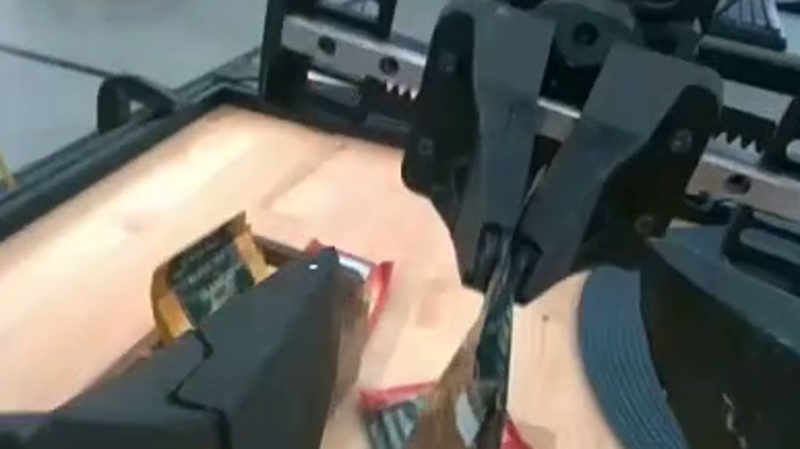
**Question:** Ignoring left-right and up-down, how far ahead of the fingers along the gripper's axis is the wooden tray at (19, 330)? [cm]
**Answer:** 19.7

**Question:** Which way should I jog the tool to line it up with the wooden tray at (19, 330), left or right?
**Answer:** left

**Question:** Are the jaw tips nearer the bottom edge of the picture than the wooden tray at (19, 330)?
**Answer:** no

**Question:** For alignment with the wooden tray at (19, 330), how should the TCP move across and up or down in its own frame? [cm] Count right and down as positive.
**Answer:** [-22.3, 15.6]

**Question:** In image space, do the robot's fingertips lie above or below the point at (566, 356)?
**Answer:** above

